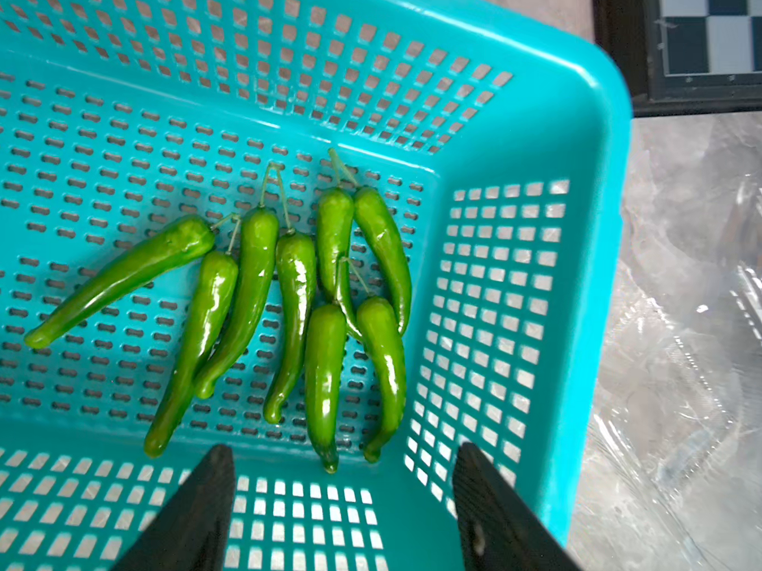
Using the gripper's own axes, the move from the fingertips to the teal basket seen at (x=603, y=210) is 11 cm to the right, 3 cm up and 9 cm forward.
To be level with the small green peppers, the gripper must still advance 12 cm.
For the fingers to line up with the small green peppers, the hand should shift 5 cm to the left.
